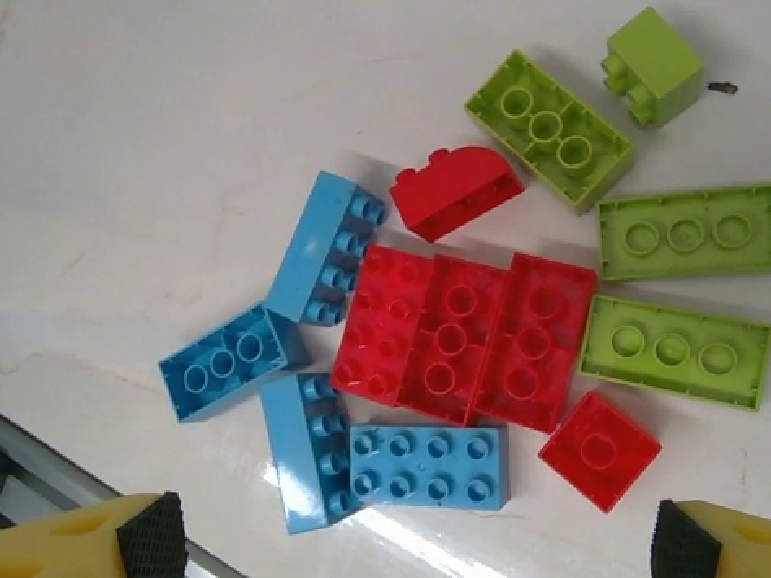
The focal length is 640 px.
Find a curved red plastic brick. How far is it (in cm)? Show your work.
Position in the image: (599, 450)
Opposite edges: (564, 422), (635, 480)
Size in pixels = √((635 - 564)² + (480 - 422)²) = 92 px
True size ≈ 3.1 cm
Depth = focal length · true size / size in pixels = 640 · 3.1 / 92 = 21.6 cm
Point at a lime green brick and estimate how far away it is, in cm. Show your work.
Position in the image: (653, 67)
Opposite edges: (619, 31), (684, 108)
Size in pixels = √((684 - 619)² + (108 - 31)²) = 101 px
True size ≈ 3.9 cm
Depth = focal length · true size / size in pixels = 640 · 3.9 / 101 = 24.7 cm
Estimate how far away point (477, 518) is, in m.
0.266
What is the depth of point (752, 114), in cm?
24.6
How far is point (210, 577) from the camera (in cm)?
30.8
